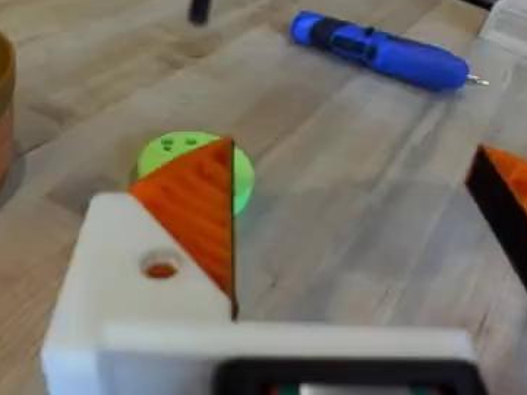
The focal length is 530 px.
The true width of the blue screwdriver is 4.3 cm.
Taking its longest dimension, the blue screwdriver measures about 24.6 cm.
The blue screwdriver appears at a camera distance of 59.7 cm.
